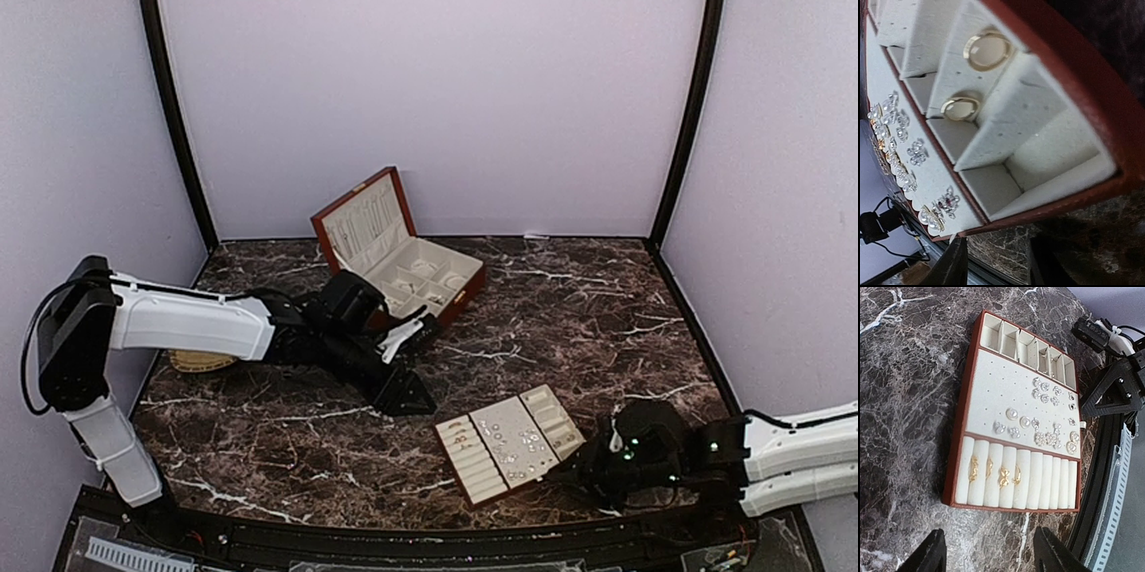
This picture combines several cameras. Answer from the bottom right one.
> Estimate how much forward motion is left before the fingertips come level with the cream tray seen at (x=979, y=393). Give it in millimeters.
118 mm.
